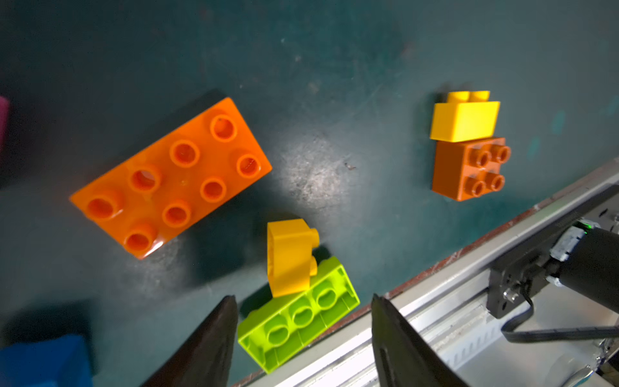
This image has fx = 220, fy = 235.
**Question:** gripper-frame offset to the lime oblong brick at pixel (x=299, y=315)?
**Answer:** left by 0.2 inches, down by 0.8 inches and forward by 0.5 inches

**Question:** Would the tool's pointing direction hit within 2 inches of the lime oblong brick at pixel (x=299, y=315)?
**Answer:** yep

